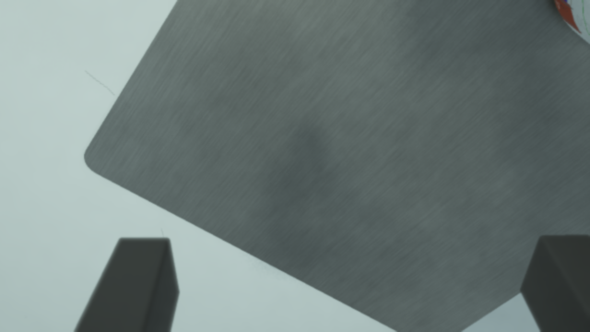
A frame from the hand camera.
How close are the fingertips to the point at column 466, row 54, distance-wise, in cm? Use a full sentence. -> Measured from the fingertips, the point at column 466, row 54 is 14.9 centimeters away.
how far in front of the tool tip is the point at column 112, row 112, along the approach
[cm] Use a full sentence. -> The along-axis distance from the fingertips to the point at column 112, row 112 works out to 13.9 centimeters.
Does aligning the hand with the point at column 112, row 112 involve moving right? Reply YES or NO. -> NO
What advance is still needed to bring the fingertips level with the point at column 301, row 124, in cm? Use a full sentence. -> Projected onto the approach axis, the distance from the fingertips to the point at column 301, row 124 comes to 13.7 centimeters.
